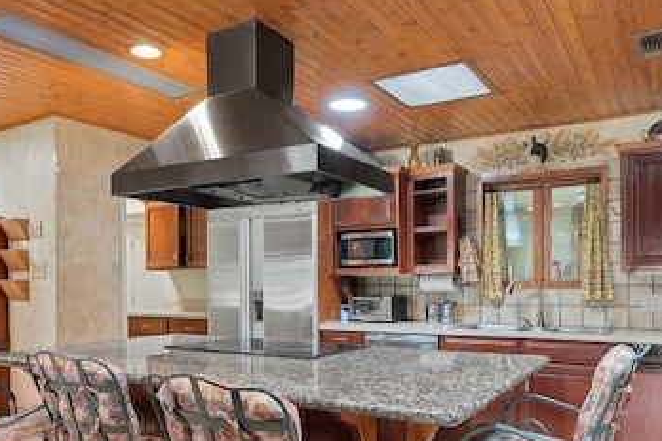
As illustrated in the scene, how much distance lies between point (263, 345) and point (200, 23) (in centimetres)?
162

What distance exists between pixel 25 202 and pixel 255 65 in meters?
2.79

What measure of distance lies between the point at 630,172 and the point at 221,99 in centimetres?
279

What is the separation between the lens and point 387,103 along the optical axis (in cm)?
412

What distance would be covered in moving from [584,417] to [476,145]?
3.48 m

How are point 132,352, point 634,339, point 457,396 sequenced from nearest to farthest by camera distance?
point 457,396 < point 132,352 < point 634,339

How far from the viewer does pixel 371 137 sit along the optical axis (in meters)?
5.11

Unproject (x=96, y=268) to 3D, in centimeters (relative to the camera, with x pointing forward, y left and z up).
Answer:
(469, 188, -41)

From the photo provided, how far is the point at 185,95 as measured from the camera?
13.3 ft

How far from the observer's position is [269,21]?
2.93m

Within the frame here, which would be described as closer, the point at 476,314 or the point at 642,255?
the point at 642,255

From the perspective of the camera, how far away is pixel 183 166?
2611 mm

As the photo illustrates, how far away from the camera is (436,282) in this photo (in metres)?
4.88

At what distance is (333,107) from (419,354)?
2088 millimetres

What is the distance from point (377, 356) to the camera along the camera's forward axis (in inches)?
105

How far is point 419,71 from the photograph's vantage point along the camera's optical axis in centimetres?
352

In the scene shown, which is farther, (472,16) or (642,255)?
(642,255)

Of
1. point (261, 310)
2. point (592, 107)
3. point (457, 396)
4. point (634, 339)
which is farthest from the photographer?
point (261, 310)

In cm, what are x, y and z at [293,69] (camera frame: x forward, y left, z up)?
(331, 20, 81)

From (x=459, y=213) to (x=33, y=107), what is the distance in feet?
10.8

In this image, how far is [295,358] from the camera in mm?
2598

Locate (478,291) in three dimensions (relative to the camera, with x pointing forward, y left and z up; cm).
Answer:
(476, -122, -60)

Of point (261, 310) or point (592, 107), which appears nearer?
point (592, 107)
